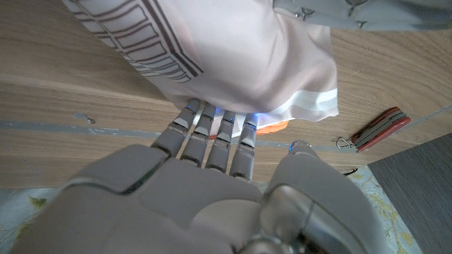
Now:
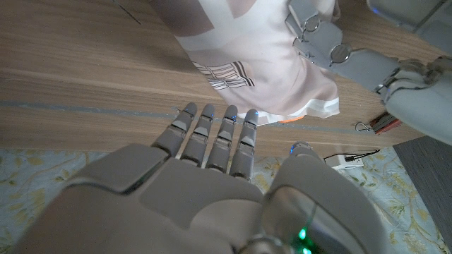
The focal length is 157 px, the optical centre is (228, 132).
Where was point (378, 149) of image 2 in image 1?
[356, 169]
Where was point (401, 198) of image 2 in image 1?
[384, 221]
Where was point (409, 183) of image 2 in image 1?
[388, 203]
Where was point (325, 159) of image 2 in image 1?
hidden
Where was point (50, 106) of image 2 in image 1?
out of view
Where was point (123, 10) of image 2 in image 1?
out of view
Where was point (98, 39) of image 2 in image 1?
out of view
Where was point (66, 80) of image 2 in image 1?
out of view
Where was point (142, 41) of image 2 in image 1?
out of view
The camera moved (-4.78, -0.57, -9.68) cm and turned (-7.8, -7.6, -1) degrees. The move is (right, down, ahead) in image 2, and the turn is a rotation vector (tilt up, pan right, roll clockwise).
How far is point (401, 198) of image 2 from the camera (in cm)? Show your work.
Same point in image 1: (384, 221)
Lens distortion: small, but non-square pixels can throw off triangulation
Depth by eye ≈ 68.4 cm
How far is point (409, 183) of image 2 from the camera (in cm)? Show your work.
Same point in image 1: (388, 203)
Lens distortion: small, but non-square pixels can throw off triangulation
Depth by eye ≈ 70.1 cm
